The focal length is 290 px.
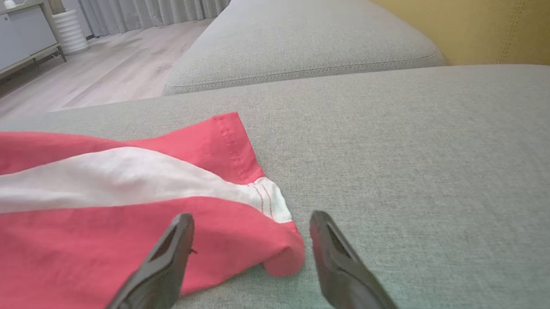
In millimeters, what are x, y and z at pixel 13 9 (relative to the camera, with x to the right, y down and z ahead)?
(-1971, -1112, 2112)

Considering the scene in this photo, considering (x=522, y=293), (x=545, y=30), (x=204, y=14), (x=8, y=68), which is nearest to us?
(x=522, y=293)

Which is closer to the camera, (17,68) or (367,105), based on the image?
(367,105)

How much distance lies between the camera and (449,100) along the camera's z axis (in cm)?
28.3

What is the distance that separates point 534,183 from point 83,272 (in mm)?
265

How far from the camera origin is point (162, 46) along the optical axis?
2.524 m

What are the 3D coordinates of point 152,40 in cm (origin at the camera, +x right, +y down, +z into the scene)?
(-115.7, -107.2, 280.5)

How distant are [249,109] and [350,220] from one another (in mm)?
172

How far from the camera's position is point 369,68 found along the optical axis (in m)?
0.541

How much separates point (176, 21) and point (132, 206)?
3.867 m

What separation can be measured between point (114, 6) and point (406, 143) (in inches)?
162.09

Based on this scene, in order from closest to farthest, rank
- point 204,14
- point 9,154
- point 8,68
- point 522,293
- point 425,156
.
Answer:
point 522,293, point 9,154, point 425,156, point 8,68, point 204,14

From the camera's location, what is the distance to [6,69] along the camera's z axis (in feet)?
6.532

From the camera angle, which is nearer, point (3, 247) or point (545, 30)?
point (3, 247)

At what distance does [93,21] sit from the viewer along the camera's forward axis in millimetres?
3482

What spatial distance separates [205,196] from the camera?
14.9 cm

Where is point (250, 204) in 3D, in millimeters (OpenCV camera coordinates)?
(-14, 28, 161)

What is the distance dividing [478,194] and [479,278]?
0.060 metres

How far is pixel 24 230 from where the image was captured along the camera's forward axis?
5.72 inches

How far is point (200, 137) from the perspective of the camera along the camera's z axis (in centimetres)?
20.4

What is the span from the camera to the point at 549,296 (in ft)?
0.414

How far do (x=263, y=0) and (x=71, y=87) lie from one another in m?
1.547

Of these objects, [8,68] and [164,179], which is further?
[8,68]
